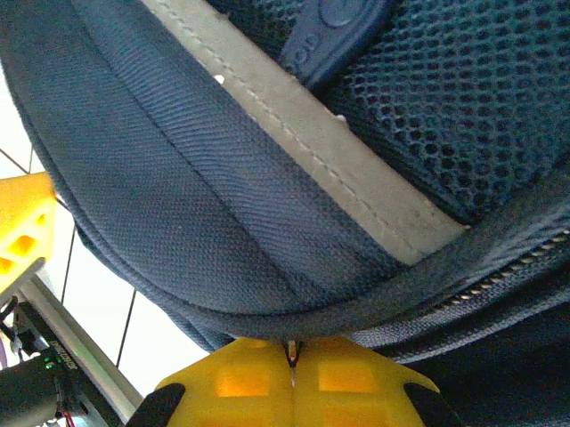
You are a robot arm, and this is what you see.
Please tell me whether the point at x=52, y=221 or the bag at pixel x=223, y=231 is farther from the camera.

The point at x=52, y=221.

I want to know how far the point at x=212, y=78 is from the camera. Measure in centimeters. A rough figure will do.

9 cm.

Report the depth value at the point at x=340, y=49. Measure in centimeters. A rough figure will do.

8 cm.

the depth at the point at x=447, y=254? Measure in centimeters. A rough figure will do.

7 cm.

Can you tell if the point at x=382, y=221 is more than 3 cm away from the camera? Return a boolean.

True

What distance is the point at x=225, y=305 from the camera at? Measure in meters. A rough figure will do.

0.08 m.

